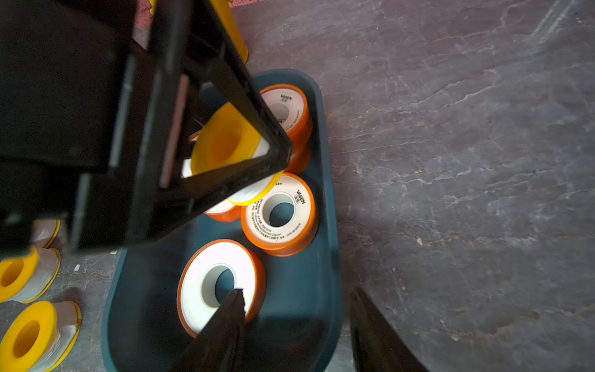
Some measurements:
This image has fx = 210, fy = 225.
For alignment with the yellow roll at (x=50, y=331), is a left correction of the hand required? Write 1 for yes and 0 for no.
1
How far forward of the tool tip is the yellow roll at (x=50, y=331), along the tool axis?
2.0in
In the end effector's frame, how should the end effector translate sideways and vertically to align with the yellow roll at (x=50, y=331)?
8.9in left / 4.4in down
